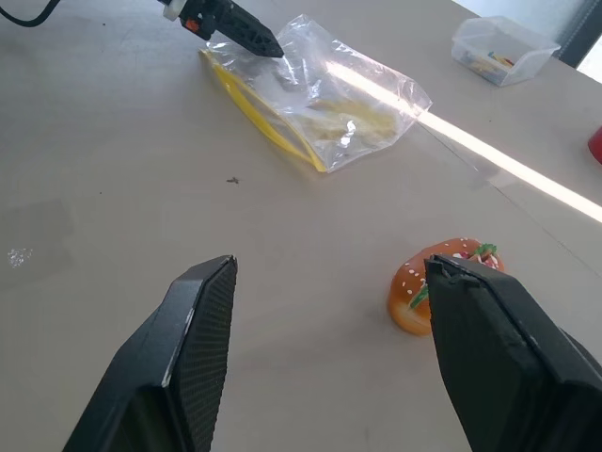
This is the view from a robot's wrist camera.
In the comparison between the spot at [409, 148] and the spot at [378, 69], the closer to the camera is the spot at [409, 148].
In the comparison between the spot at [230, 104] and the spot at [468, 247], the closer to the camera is the spot at [468, 247].
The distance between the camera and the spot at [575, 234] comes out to 317 mm.
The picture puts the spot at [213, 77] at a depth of 363 mm.
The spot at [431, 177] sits 327 mm from the camera.
